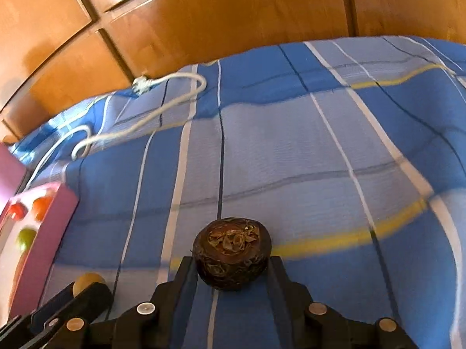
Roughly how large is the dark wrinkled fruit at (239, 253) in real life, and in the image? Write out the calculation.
Real size ~ 3.9 cm
Edge pixels: (192, 252), (269, 255)
Size in pixels = sqrt((269 - 192)**2 + (255 - 252)**2) = 77 px
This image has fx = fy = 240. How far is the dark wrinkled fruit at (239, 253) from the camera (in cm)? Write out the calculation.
Distance from the camera = focal length * real size / size in pixels = 240 * 3.9 / 77 = 12.2 cm
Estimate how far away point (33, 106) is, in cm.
36.8
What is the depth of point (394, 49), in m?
0.226
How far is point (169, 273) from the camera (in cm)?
14.7
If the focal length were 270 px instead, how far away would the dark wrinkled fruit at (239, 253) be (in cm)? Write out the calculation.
Distance from the camera = focal length * real size / size in pixels = 270 * 3.9 / 77 = 13.7 cm
